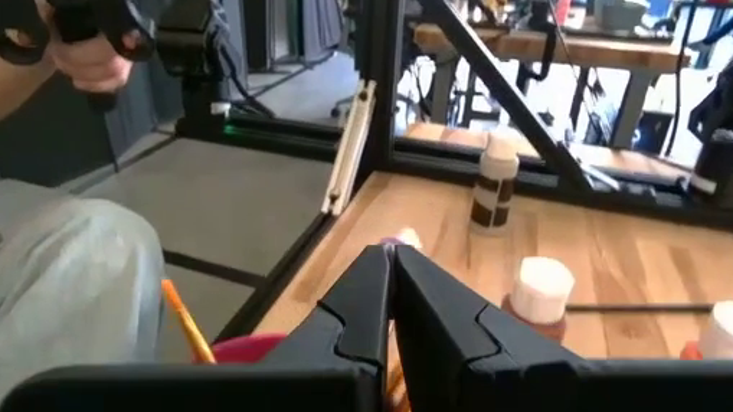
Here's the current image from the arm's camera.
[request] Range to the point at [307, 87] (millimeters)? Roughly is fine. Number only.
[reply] 3254
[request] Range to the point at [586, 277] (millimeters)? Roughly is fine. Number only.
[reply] 395
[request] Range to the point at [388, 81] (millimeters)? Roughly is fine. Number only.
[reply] 501
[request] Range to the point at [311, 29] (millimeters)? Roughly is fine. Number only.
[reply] 3482
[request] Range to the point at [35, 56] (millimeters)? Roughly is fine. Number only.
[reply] 362
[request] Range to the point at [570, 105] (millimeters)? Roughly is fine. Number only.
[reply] 2467
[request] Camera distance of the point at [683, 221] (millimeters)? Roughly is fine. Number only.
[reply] 475
